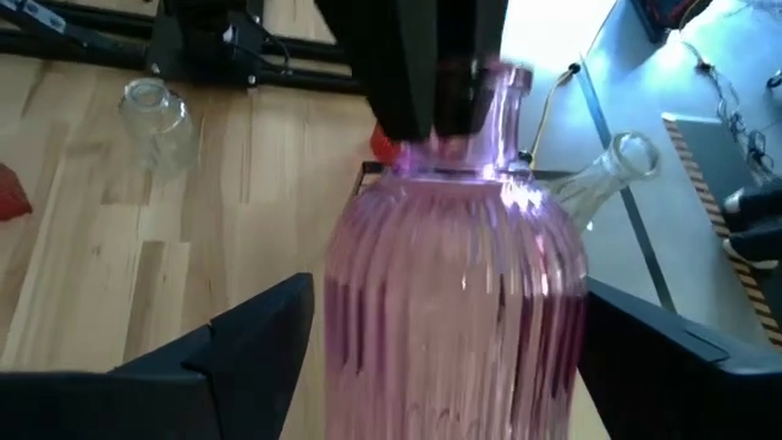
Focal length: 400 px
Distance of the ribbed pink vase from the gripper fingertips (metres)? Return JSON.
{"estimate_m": 0.038}
